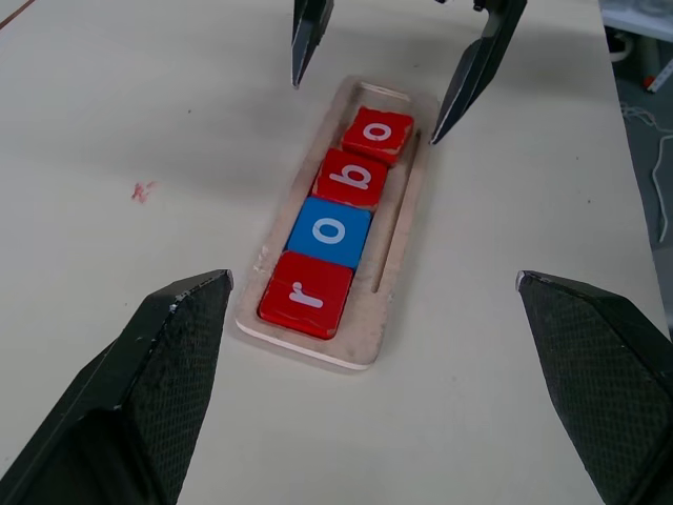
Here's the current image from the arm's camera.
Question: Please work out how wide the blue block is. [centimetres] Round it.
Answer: 3 centimetres

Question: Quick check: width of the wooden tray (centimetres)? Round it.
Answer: 6 centimetres

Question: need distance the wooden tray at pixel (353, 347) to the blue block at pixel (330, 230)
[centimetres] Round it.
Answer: 5 centimetres

